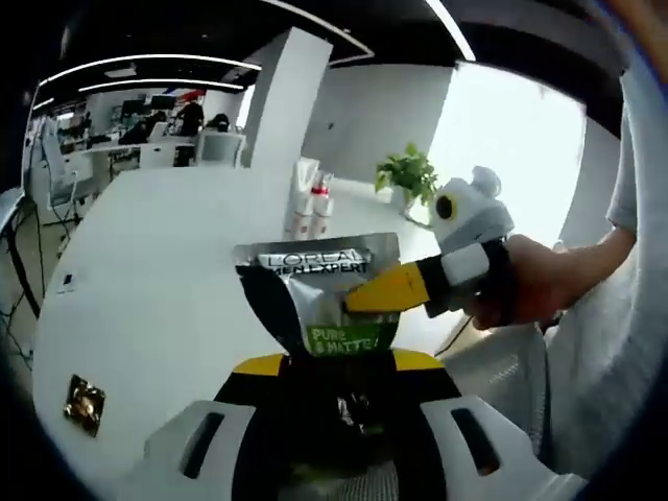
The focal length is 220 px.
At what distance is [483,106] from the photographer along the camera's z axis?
5.686 feet

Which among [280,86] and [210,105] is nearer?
[280,86]

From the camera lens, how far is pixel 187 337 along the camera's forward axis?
7.88 inches

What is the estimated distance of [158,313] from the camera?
0.205m

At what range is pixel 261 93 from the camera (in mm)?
2274

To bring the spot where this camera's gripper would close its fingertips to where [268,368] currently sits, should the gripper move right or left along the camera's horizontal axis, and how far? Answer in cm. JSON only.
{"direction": "left", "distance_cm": 2.8}

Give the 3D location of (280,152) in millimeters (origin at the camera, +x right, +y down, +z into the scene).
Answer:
(-794, -1337, 2751)

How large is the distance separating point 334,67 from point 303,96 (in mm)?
1427

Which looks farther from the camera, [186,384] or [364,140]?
[364,140]

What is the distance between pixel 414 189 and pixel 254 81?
568.7cm

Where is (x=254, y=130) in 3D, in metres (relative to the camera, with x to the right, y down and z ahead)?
(-1.098, -1.562, 2.439)

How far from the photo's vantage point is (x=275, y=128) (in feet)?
8.229

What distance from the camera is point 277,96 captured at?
2.259 meters

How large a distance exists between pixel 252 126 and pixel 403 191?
96.14 inches

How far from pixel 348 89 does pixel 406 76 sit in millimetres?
1047

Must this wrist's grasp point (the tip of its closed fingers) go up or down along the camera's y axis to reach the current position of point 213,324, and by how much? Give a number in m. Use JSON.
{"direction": "down", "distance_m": 0.041}

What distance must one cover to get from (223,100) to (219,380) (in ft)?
20.141

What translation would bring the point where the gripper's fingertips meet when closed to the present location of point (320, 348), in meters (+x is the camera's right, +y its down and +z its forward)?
(-0.006, -0.003, -0.023)

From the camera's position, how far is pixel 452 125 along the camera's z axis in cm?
206.8

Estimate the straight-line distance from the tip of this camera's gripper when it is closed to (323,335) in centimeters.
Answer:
2.4

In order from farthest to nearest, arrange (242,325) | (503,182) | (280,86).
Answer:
(280,86) → (503,182) → (242,325)

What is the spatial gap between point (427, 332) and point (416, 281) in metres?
0.277

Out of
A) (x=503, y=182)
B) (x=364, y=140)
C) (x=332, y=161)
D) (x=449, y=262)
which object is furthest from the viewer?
(x=332, y=161)

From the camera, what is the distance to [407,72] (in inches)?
88.96

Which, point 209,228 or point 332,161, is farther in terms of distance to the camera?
point 332,161

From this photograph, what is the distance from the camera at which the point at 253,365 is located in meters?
0.085

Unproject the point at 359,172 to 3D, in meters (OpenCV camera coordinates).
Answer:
(0.307, -1.126, 3.055)
